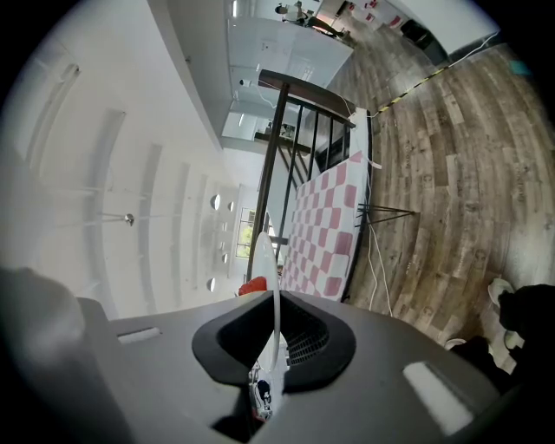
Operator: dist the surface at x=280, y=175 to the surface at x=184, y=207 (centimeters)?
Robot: 353.7 cm
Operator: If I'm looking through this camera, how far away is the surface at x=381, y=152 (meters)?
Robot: 0.971 m
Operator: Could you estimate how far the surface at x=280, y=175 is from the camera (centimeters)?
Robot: 247.0 cm
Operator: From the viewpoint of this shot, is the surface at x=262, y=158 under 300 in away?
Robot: yes
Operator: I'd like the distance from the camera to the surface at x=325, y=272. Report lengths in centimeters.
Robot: 48.4 cm
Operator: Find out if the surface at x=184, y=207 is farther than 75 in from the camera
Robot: yes
